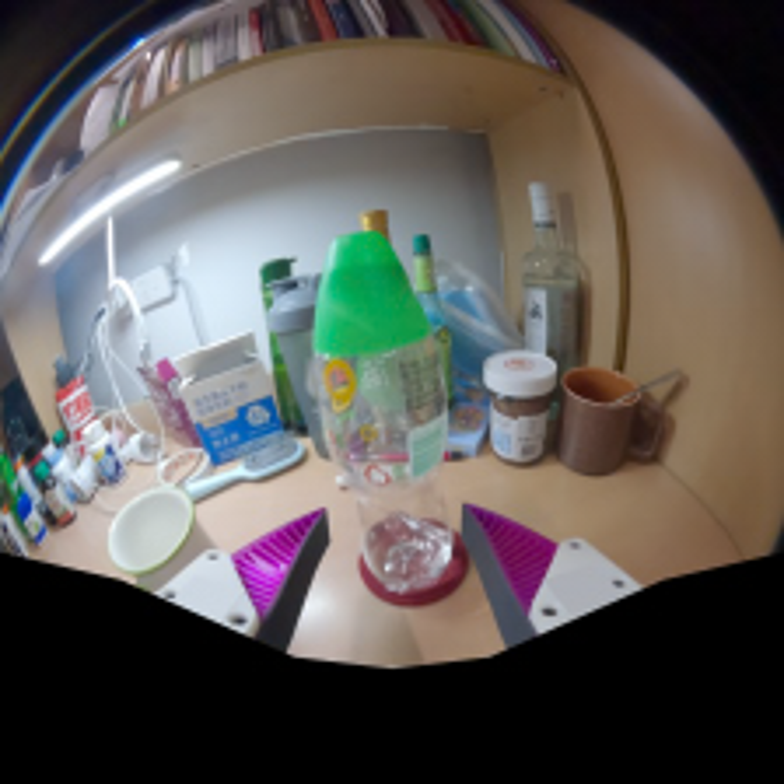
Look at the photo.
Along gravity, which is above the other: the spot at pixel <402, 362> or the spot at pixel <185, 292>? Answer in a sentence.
Of the spot at pixel <402, 362> and the spot at pixel <185, 292>, the spot at pixel <185, 292> is higher.
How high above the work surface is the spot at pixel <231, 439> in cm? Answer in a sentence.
Relative to the work surface, the height of the spot at pixel <231, 439> is 3.3 centimeters.
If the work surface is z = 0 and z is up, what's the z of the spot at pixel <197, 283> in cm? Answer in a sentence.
Measured up from the work surface, the spot at pixel <197, 283> is at 26.2 centimeters.
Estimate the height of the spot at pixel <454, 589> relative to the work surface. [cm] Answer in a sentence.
Measured up from the work surface, the spot at pixel <454, 589> is at 0.0 centimeters.
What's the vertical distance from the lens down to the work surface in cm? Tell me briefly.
The lens's height over the work surface is 22.4 centimeters.
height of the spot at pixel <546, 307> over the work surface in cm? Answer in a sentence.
The spot at pixel <546, 307> is 15.3 centimeters above the work surface.
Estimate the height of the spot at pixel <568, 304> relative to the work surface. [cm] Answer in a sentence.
The spot at pixel <568, 304> is 15.7 centimeters above the work surface.
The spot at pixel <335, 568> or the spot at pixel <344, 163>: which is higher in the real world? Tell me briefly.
The one that's higher is the spot at pixel <344, 163>.
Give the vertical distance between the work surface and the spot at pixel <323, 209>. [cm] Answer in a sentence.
Relative to the work surface, the height of the spot at pixel <323, 209> is 34.0 centimeters.
